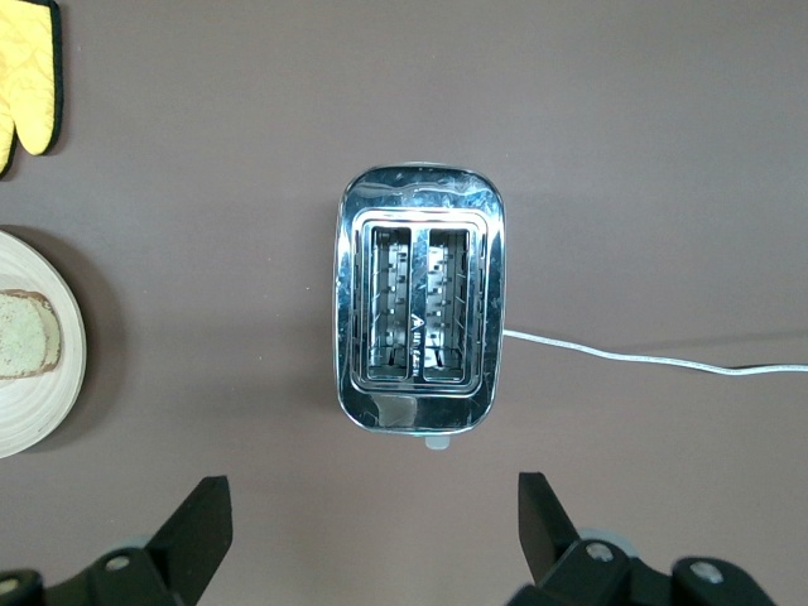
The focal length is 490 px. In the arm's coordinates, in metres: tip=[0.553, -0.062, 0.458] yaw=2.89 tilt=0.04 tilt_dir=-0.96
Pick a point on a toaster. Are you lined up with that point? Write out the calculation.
Toaster: pixel (417, 317)
Going straight down, the gripper lands at: (405, 332)
Error right in the image ≈ 0.014 m
Error up in the image ≈ 0.023 m
Image right, in the arm's axes = (cos(yaw), sin(yaw)) = (cos(2.89), sin(2.89)) = (-0.969, 0.249)
Image up, in the arm's axes = (-sin(yaw), cos(yaw)) = (-0.249, -0.969)
Move = error right × image right + error up × image up = 0.014 × (-0.969, 0.249) + 0.023 × (-0.249, -0.969) = (-0.019, -0.019) m
Goal = tip + move = (0.553, -0.062) + (-0.019, -0.019) = (0.534, -0.081) m
Distance to move = √((-0.019)² + (-0.019)²) = 0.027 m
Lined up (within 0.02 m)? 0.027 ≥ 0.02, so no
